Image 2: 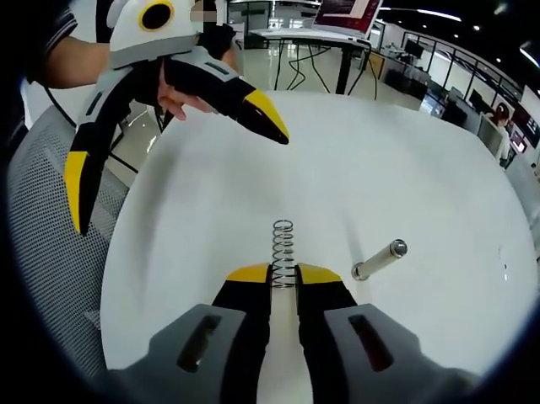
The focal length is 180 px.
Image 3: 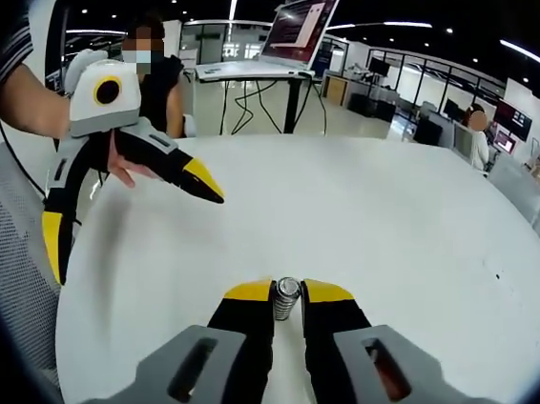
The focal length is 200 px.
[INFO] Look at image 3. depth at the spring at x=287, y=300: 118 mm.
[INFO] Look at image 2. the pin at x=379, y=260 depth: 100 mm.
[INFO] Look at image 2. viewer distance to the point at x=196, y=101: 143 mm.
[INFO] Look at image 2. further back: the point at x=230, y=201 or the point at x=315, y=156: The point at x=315, y=156.
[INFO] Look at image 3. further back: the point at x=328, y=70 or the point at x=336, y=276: The point at x=328, y=70.
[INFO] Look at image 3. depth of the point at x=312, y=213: 254 mm.
